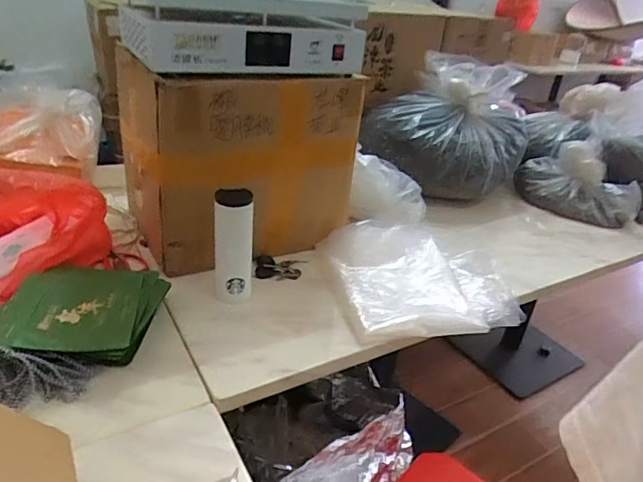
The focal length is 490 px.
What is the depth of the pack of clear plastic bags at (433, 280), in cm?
103.9
